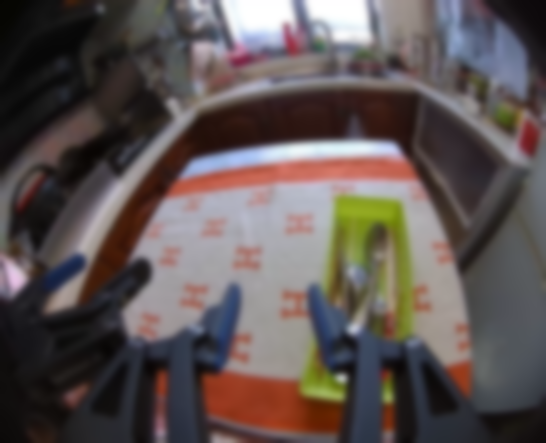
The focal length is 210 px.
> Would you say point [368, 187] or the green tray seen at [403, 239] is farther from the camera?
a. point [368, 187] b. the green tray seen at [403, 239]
a
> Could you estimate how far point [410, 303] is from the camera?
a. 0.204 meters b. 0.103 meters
a
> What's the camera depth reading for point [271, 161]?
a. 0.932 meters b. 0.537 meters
b
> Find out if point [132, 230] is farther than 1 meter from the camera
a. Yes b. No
b
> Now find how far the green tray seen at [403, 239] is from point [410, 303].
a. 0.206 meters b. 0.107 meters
b
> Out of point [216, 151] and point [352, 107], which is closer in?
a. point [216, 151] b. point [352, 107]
b
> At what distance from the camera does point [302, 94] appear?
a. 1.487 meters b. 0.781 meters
b
